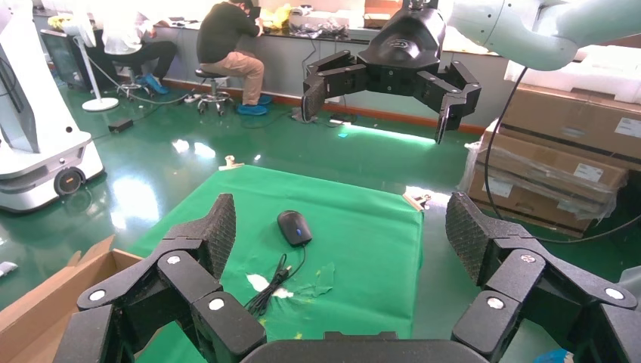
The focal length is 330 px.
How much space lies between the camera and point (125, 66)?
3682 mm

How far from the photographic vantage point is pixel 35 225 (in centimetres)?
189.0

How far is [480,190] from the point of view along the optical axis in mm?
2001

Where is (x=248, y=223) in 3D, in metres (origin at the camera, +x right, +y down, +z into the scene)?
(-0.171, 0.089, 0.771)

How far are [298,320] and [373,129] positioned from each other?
108.54 inches

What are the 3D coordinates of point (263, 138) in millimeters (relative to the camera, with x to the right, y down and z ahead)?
(-523, -429, 2973)

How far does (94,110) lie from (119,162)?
1.33 metres

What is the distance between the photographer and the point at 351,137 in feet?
9.85

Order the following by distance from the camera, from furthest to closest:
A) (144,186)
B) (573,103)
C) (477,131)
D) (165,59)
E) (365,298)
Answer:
(165,59)
(477,131)
(144,186)
(573,103)
(365,298)

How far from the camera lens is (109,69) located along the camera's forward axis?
378.6cm

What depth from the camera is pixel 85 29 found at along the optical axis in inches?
130.01

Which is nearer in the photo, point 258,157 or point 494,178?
point 494,178

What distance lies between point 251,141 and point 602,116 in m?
2.38

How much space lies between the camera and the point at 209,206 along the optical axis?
819mm

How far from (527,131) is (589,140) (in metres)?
0.27

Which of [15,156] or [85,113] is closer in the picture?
[15,156]

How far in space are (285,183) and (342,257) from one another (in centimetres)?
30.6

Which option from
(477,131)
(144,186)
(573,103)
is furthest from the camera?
(477,131)

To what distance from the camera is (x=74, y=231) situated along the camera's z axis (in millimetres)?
1878

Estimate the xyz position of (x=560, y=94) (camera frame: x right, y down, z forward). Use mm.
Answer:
(1199, -454, 1633)

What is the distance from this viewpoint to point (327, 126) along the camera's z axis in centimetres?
317.9

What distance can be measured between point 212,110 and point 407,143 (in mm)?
2035

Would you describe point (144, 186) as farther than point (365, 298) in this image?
Yes
